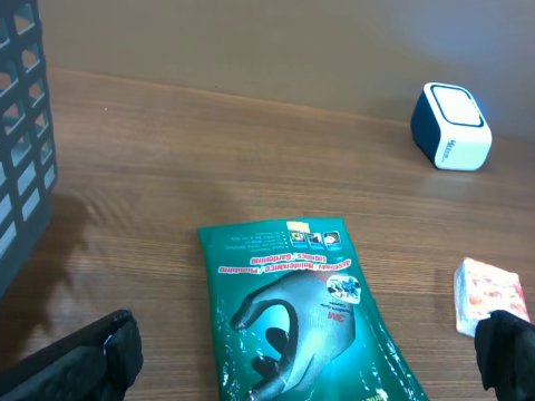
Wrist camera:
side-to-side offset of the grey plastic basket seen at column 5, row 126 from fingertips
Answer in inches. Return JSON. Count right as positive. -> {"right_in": -7.7}
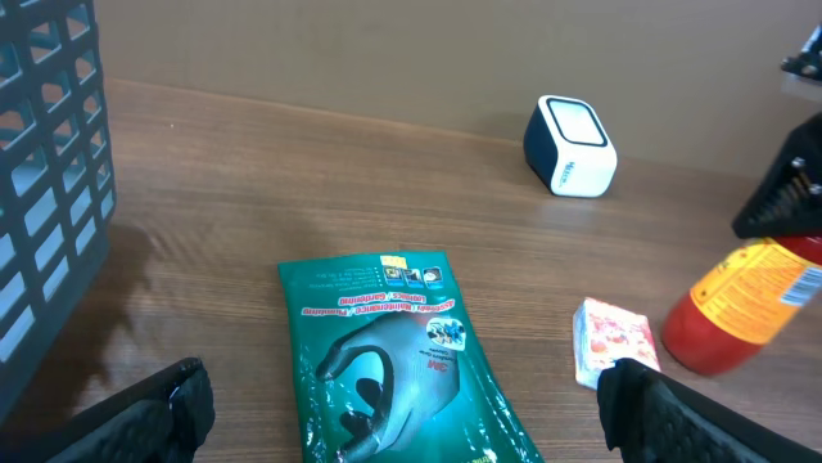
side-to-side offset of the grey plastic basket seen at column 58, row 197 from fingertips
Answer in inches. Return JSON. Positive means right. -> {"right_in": -7.2}
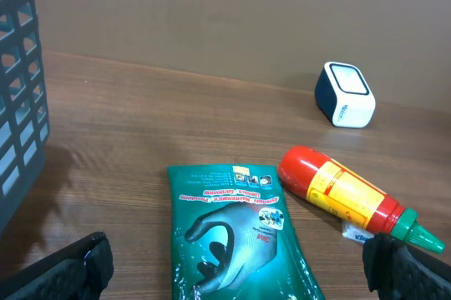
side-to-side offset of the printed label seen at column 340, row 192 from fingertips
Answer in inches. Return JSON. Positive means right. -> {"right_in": 4.2}
